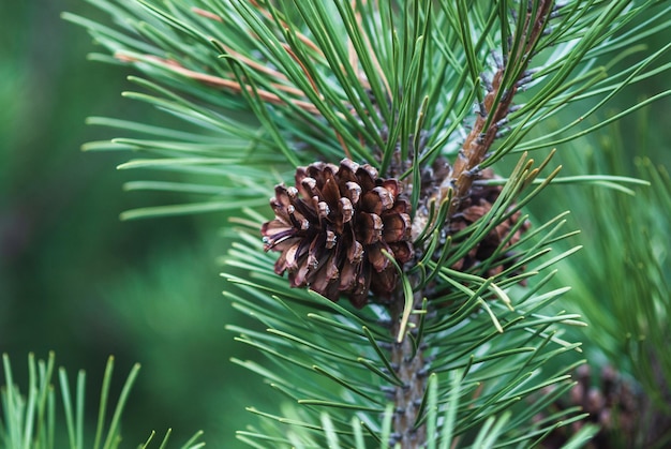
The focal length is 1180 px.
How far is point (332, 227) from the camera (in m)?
0.37
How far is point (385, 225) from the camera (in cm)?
36.9
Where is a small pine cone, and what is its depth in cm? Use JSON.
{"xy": [340, 230], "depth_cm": 36.9}
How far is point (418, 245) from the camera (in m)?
0.38
